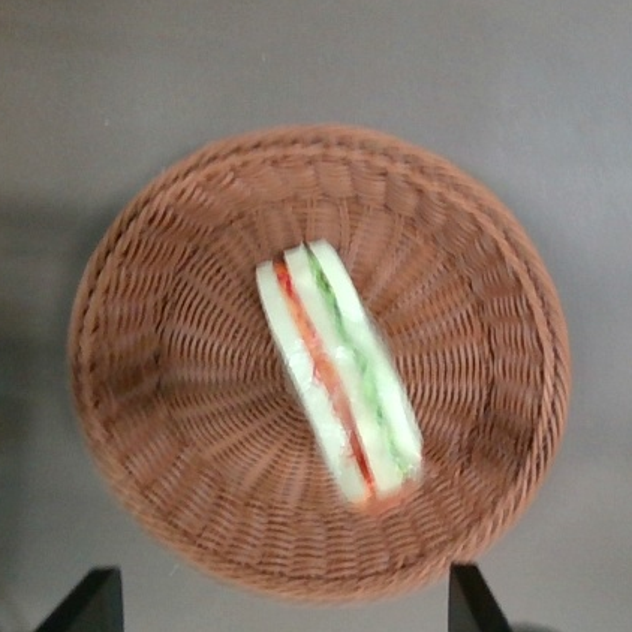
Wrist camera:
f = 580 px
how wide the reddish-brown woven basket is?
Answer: My estimate is 28.5 centimeters.
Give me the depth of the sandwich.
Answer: Somewhere near 28.8 centimeters.
